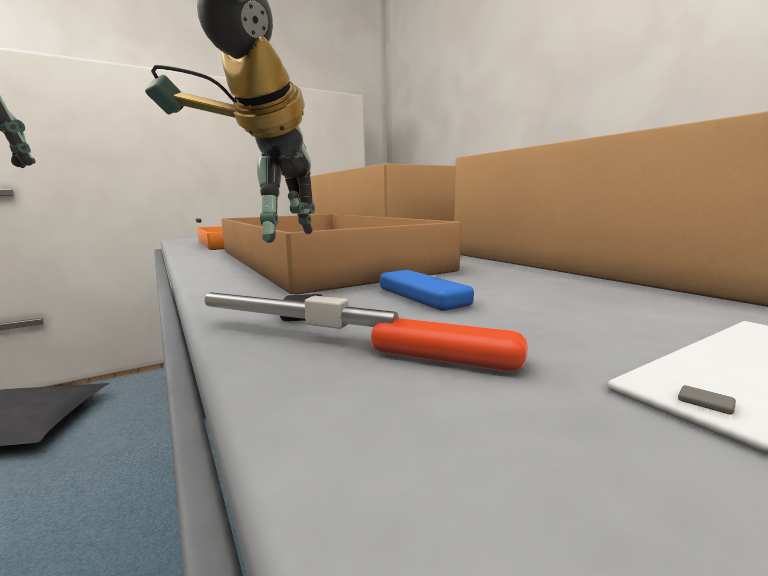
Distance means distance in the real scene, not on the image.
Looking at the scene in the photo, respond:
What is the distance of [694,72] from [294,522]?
182.6 cm

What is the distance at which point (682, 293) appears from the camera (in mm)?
520

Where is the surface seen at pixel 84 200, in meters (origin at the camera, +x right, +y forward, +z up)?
(-1.452, 1.861, 0.424)

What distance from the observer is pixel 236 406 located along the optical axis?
25.5 cm

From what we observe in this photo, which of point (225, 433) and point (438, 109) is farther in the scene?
point (438, 109)

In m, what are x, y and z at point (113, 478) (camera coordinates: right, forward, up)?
(-0.891, 1.263, -0.627)

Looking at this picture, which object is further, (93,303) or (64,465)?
(93,303)

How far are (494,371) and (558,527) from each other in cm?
14.6

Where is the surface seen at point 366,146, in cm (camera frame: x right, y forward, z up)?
(-13.5, 296.9, 109.5)

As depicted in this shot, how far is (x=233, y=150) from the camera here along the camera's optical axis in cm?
215.4

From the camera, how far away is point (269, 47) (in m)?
0.309

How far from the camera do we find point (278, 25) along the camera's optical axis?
2.497 meters

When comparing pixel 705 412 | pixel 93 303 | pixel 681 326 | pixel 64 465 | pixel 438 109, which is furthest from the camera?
pixel 438 109

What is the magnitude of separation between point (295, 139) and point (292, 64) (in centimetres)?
265.3

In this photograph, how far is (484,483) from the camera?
183 mm

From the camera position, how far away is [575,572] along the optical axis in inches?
5.46

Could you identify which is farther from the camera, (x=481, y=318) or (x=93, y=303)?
(x=93, y=303)

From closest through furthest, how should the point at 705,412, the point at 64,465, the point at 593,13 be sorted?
the point at 705,412 < the point at 64,465 < the point at 593,13

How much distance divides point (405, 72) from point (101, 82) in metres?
1.836

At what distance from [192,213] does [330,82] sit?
55.13 inches

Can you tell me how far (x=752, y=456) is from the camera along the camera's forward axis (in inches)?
7.78

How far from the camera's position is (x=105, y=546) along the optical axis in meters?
1.013

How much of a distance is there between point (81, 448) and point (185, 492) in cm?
162.1
